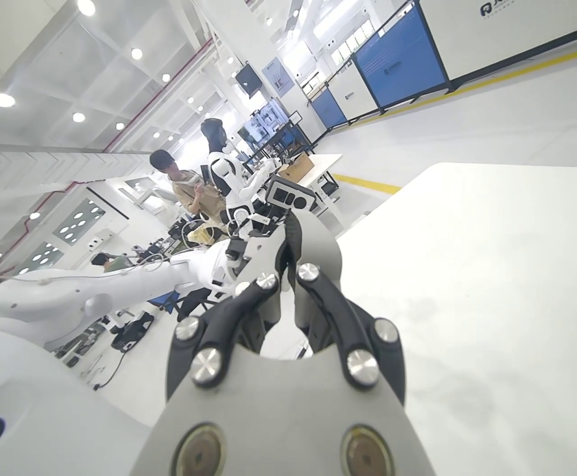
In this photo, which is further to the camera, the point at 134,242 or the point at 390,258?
the point at 134,242

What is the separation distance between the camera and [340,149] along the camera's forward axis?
3.829 m

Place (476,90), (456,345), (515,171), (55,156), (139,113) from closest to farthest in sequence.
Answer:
(456,345) < (515,171) < (476,90) < (55,156) < (139,113)

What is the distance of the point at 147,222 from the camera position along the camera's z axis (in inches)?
217.86

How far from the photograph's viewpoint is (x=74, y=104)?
156.79 inches

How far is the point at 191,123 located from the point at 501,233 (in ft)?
22.502

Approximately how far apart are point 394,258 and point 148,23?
611.2cm

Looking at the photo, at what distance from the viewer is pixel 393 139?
2605mm

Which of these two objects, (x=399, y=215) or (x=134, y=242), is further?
(x=134, y=242)

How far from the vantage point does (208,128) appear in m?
1.576

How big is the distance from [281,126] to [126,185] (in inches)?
176.66

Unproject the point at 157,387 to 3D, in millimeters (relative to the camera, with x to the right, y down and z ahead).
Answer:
(-1455, 1743, 2156)

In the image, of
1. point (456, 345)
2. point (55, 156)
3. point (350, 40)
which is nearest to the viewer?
point (456, 345)

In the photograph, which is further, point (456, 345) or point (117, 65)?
point (117, 65)

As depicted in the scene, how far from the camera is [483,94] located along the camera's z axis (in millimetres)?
1923

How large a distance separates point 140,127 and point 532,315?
7.080m

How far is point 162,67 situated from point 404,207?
655.8 centimetres

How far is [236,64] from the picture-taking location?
510.6 centimetres

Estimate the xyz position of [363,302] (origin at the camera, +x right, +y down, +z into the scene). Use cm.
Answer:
(16.4, 17.1, 46.1)

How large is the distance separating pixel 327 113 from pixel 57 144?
6021 millimetres

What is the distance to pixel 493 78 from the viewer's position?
6.515ft

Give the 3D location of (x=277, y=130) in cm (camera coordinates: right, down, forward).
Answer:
(-34.1, -234.8, 494.4)

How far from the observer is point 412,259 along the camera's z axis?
461mm
